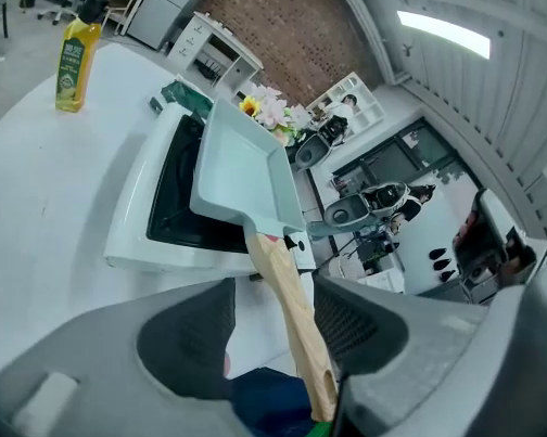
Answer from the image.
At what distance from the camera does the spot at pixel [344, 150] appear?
approximately 2867 millimetres
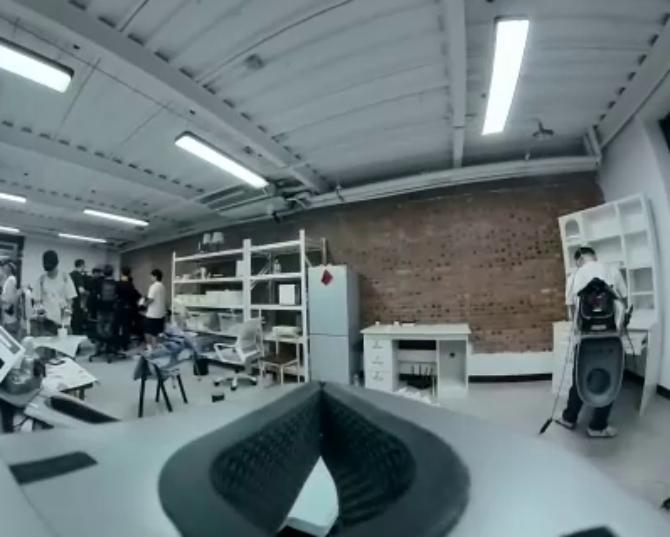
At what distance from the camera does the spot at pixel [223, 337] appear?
approximately 3922 millimetres
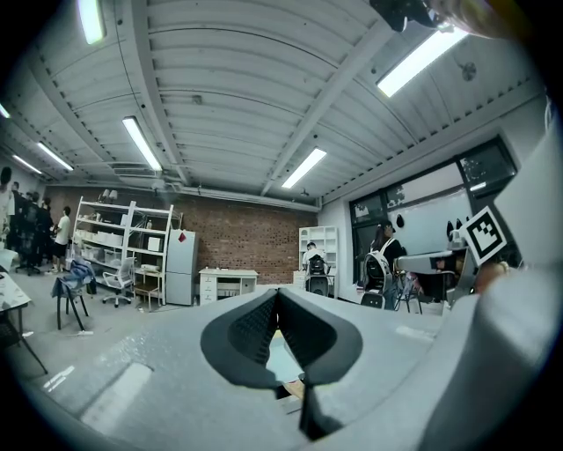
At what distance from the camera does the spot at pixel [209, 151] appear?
approximately 2106 millimetres
